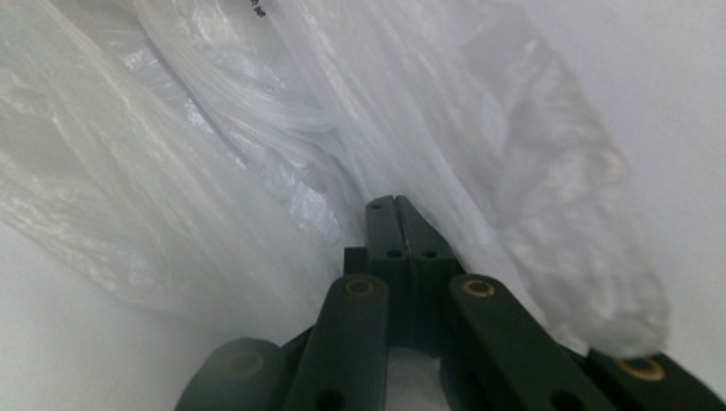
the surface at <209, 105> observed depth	113 millimeters
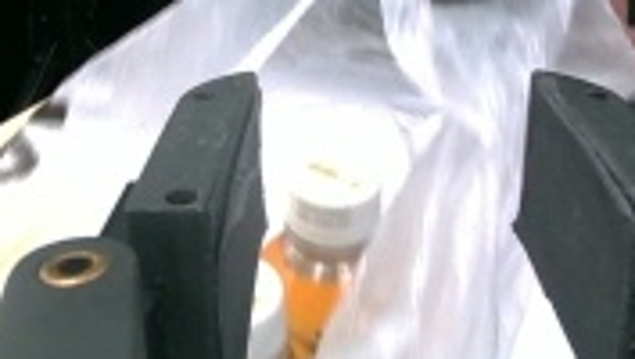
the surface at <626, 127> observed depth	88 millimeters
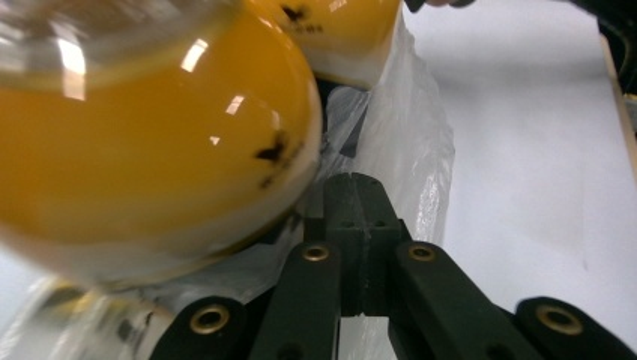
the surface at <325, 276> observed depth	64 millimeters
